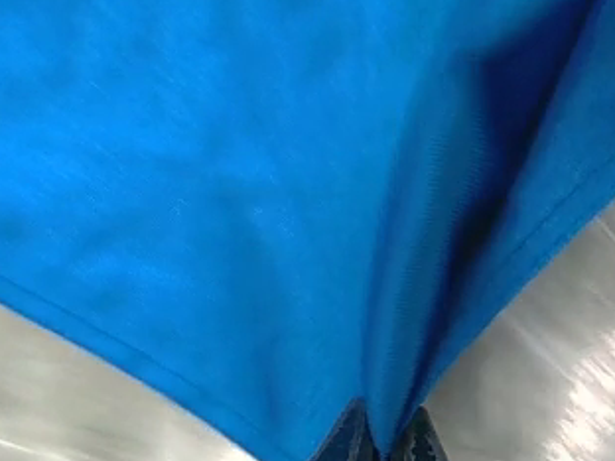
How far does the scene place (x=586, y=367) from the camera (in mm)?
164

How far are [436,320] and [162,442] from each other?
2.86 inches

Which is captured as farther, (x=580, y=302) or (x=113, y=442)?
(x=113, y=442)

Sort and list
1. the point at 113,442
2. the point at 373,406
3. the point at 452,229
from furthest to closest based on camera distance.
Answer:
1. the point at 113,442
2. the point at 452,229
3. the point at 373,406

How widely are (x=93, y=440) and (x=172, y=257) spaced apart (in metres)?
0.05

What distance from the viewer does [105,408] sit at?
7.20 inches

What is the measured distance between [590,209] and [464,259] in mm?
29

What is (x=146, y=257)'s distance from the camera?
17.6cm

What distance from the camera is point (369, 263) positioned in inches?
6.68

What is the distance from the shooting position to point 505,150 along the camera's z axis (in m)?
0.16

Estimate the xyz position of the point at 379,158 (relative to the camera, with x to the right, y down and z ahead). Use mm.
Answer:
(16, -15, 168)

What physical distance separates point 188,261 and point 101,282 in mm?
20

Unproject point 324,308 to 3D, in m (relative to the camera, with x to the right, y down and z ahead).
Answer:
(0.004, 0.017, 0.170)

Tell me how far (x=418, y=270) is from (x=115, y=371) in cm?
7.4

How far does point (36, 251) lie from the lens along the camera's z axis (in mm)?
180

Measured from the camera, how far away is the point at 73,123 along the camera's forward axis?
17.6 cm

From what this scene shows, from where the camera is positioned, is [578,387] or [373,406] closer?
[373,406]

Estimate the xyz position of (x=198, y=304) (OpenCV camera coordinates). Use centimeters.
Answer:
(-2.4, 1.7, 17.5)

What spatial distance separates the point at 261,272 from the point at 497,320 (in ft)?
0.17

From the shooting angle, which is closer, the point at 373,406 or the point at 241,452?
the point at 373,406

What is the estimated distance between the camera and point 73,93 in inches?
6.90

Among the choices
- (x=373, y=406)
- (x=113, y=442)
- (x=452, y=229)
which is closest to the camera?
(x=373, y=406)

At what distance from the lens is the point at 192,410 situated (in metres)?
0.18
